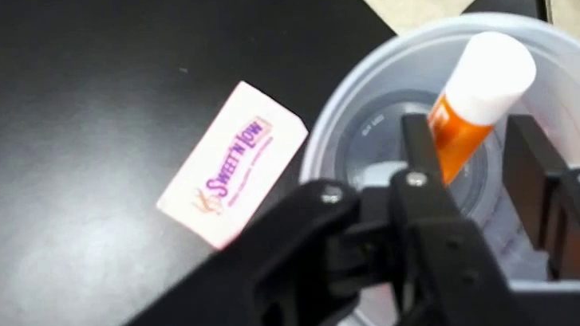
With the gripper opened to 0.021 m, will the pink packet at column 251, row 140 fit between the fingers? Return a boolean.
false
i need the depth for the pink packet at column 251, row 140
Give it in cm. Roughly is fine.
Around 24 cm.
